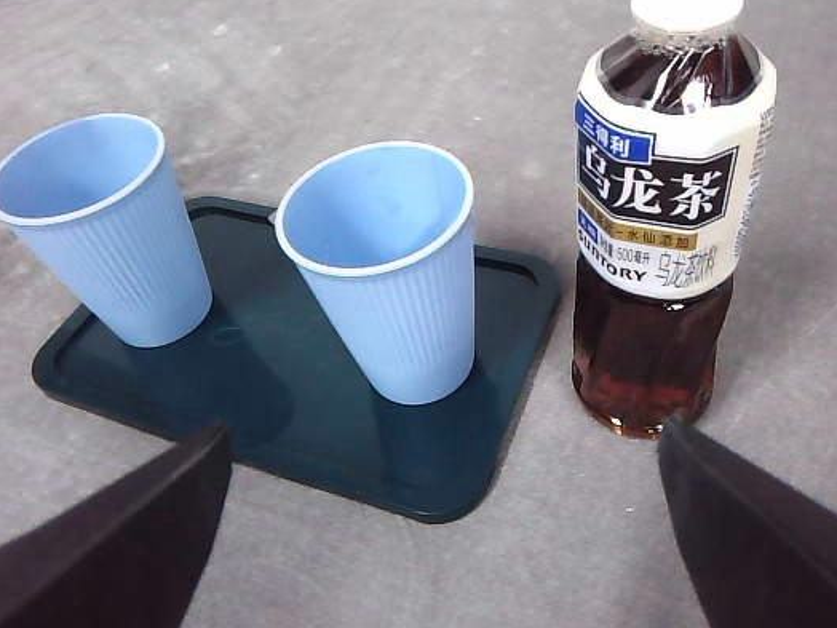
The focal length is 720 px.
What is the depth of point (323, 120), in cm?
52.7
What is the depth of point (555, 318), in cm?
37.6
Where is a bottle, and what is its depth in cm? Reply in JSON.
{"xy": [674, 109], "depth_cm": 20.5}
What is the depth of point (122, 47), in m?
0.644
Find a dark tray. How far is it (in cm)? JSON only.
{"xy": [265, 368], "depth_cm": 37.4}
